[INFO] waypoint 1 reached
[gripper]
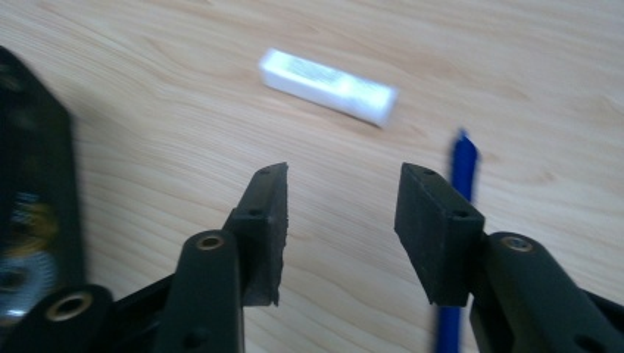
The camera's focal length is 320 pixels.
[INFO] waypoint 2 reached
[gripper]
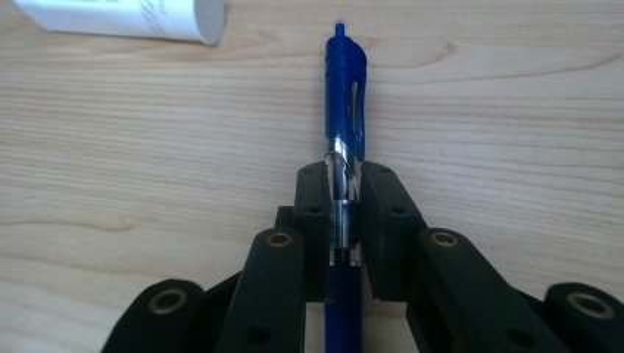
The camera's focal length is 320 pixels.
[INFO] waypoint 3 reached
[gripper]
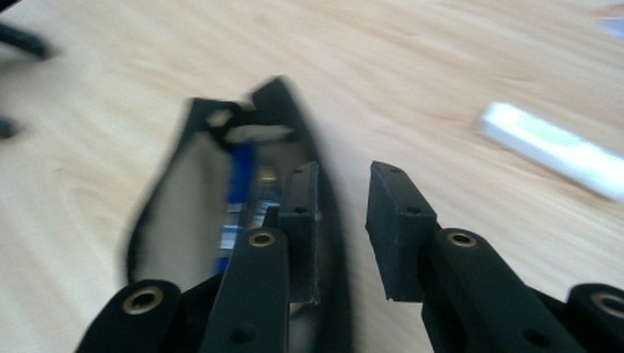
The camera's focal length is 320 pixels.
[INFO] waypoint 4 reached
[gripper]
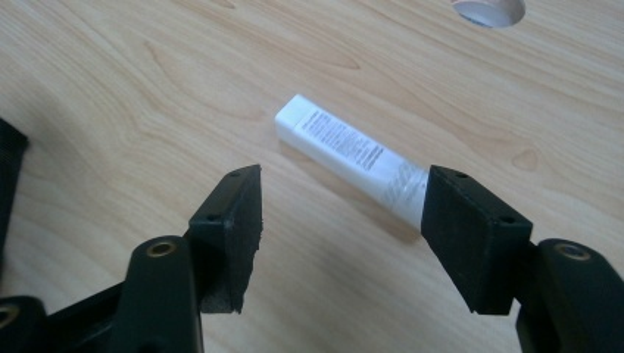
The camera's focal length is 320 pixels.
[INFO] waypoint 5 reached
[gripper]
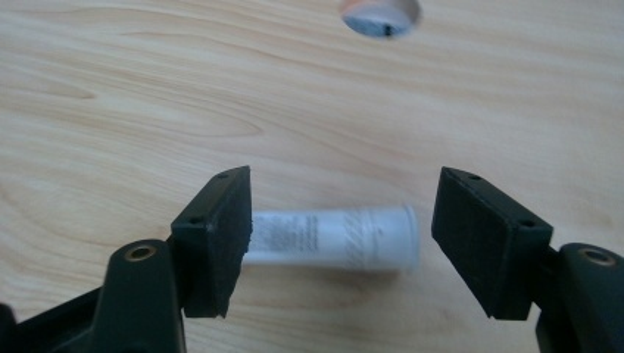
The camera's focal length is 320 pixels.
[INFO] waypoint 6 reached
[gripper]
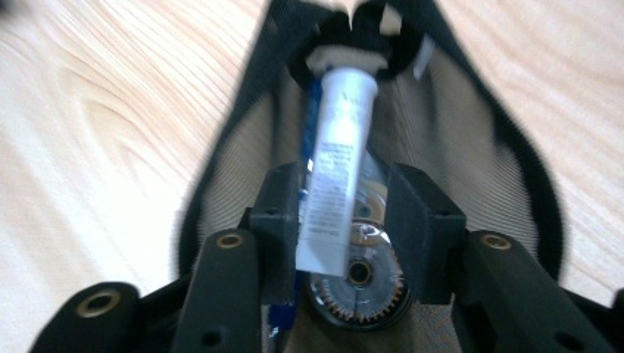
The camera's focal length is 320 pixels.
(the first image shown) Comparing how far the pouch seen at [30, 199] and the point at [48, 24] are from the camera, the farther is the point at [48, 24].
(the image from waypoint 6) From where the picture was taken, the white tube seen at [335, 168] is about 13 cm away.
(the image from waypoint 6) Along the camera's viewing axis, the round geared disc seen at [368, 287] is 14 cm out.
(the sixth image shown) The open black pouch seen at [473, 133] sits 17 cm from the camera.
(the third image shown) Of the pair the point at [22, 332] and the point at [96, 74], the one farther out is the point at [96, 74].
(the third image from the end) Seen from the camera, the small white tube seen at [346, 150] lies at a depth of 14 cm.
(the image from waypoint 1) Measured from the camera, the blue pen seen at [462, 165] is 19 cm away.
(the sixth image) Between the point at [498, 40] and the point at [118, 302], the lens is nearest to the point at [118, 302].
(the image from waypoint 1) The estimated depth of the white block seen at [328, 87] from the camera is 20 cm.
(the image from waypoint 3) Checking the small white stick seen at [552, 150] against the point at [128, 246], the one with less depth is the point at [128, 246].
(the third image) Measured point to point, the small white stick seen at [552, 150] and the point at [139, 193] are 29 cm apart.
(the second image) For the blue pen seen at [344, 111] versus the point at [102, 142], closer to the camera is the blue pen seen at [344, 111].
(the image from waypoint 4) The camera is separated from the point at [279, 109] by 18 cm.
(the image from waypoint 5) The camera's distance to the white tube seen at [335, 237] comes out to 13 cm.
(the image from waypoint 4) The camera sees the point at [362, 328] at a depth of 13 cm.
